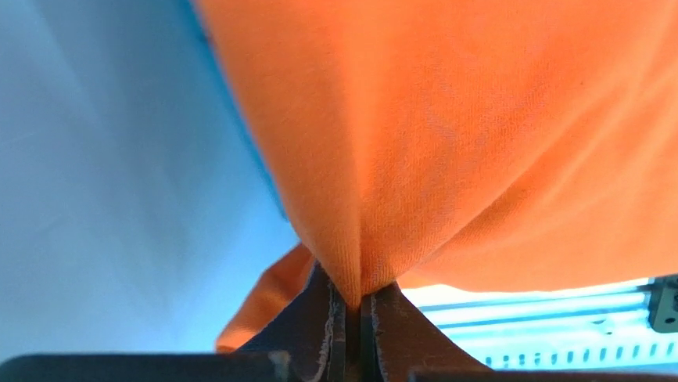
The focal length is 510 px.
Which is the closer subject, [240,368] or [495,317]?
[240,368]

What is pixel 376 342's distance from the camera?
80mm

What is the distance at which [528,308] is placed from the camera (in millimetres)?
315

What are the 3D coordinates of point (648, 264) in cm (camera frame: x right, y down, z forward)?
(15.8, 3.8, 25.1)

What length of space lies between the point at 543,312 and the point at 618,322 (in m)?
0.050

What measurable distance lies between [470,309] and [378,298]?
9.27 inches

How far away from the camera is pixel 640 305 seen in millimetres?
308

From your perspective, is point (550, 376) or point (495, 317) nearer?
point (550, 376)

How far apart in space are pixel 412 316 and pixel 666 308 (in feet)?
0.948

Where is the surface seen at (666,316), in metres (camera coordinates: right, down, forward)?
(0.207, 0.079, 0.308)

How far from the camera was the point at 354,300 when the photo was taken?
0.102 m

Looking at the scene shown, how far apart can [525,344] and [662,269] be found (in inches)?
4.06

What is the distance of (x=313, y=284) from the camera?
11.2 cm

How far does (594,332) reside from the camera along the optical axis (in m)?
0.320

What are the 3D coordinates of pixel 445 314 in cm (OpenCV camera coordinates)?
(6.8, 7.9, 32.1)

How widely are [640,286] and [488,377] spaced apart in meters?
0.322

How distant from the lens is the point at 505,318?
319 mm

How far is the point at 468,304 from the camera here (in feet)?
1.041

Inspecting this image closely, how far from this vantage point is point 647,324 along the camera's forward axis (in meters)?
0.317
